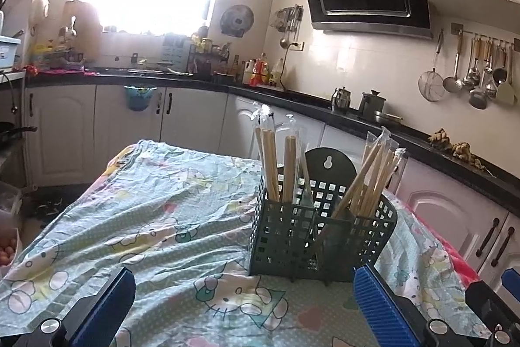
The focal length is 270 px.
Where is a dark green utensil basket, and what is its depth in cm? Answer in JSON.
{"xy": [285, 230], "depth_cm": 30.7}
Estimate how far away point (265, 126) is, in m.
0.250
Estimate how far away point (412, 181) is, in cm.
73.8
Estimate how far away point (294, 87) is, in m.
1.896
